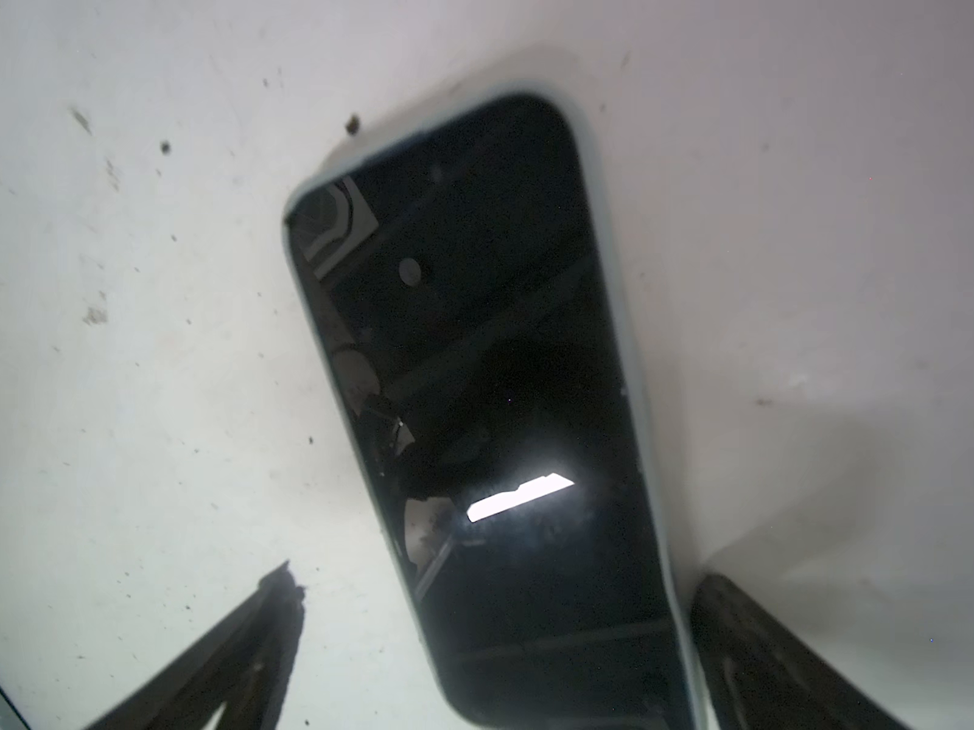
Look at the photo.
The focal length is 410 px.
The gripper-frame move from the fingertips to the phone at (447, 257) is 0.9 cm to the left, 6.7 cm up and 2.6 cm forward.
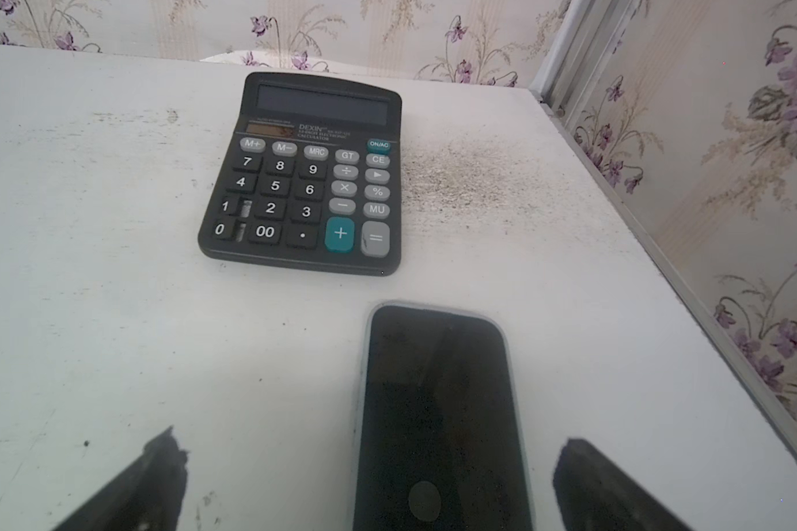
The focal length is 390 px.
The gripper-frame move from the fingertips to the black-screened phone at (442, 526) is 3.0 cm to the right, 7.2 cm down and 2.4 cm forward.
